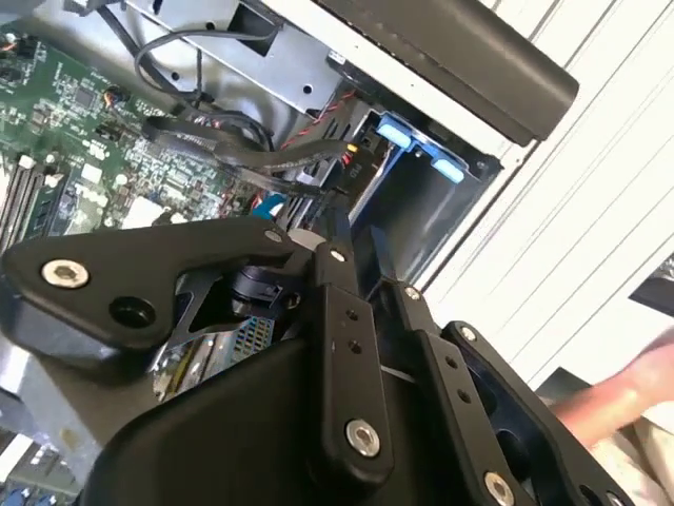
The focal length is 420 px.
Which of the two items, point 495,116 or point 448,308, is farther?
point 448,308

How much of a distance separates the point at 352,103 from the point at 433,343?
0.17 m

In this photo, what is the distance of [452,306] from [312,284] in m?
0.34

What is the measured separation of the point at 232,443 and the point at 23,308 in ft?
0.12

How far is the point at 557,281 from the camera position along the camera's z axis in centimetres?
41.7

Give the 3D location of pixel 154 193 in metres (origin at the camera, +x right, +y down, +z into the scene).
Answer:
(-0.150, -0.047, 0.343)

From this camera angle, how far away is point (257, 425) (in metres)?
0.07

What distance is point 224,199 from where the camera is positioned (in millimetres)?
347

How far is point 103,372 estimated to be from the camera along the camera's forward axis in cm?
6.6

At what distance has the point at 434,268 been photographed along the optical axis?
22.0 cm

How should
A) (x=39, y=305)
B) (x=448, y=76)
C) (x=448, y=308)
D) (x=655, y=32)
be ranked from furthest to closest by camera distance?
1. (x=448, y=308)
2. (x=655, y=32)
3. (x=448, y=76)
4. (x=39, y=305)

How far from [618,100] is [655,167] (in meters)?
0.08

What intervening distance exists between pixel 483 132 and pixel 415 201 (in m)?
0.10

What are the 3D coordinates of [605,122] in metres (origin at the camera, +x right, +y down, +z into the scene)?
(0.228, -0.108, 0.349)

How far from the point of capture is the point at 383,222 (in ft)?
1.02

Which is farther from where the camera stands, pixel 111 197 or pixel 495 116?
pixel 111 197

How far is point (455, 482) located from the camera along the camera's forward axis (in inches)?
2.66

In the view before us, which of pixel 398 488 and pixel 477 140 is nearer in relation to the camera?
pixel 398 488

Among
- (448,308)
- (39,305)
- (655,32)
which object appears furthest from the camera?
(448,308)

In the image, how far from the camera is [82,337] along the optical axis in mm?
63

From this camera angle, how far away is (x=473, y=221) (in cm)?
20.9

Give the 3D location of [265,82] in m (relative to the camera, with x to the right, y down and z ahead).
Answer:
(-0.040, -0.097, 0.240)

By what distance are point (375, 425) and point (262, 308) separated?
1.99 inches
